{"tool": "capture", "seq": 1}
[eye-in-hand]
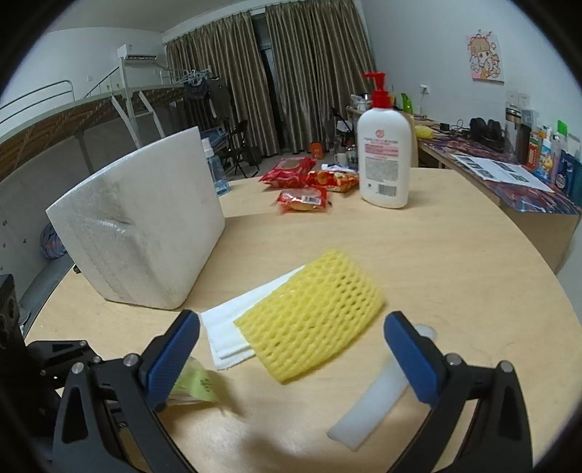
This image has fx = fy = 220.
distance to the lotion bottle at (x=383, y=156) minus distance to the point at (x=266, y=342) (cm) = 11.9
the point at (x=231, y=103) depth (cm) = 297.1
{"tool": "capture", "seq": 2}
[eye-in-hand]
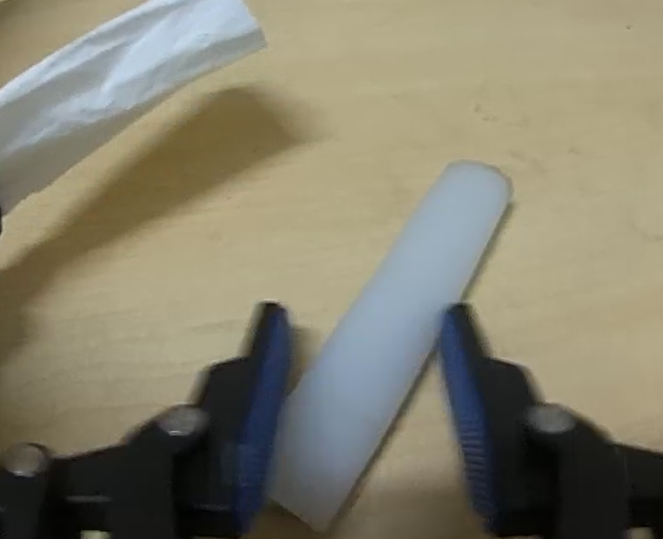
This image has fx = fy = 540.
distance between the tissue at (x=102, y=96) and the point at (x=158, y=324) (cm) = 6.1
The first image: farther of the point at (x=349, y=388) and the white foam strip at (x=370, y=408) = point at (x=349, y=388)
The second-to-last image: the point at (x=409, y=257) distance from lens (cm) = 22.2
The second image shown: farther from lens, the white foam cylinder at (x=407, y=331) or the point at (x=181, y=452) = white foam cylinder at (x=407, y=331)
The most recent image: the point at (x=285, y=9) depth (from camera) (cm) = 23.0
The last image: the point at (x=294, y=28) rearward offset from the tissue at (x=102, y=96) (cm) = 9.4
